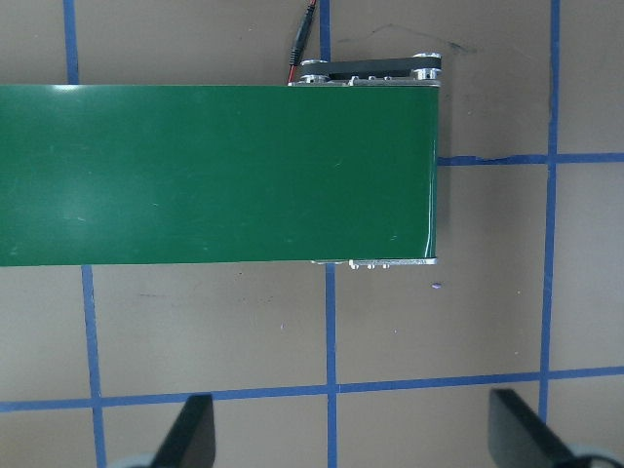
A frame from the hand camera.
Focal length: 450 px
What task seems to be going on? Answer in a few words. Unclear; gripper over an empty conveyor
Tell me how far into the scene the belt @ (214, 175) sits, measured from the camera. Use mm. approximately 383 millimetres
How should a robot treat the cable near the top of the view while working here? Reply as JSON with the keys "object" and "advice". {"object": "cable", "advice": "Leave it in place and keep the gripper clear so it doesn't snag or pull on it."}
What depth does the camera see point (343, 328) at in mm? approximately 480 millimetres
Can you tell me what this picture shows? Looking down past two dark gripper fingers, you can see an empty green conveyor belt on a greyish-brown surface marked with a grid of blue lines.
